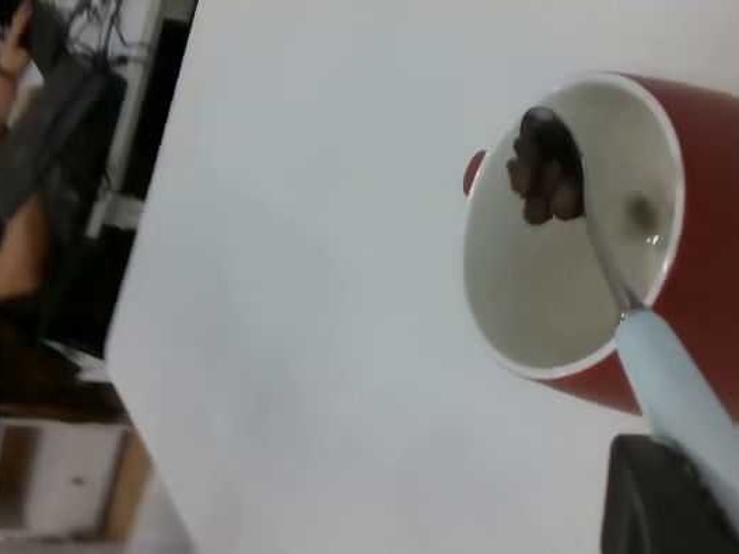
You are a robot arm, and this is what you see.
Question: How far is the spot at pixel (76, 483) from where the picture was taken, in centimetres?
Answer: 234.8 centimetres

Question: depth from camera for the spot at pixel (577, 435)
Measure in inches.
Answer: 12.6 inches

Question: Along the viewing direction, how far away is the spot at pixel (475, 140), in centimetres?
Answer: 39.8 centimetres

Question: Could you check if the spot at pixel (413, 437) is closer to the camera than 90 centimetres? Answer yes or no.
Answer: yes

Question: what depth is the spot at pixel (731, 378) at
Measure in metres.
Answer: 0.217 metres

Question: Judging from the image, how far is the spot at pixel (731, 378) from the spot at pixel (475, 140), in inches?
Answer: 8.1 inches

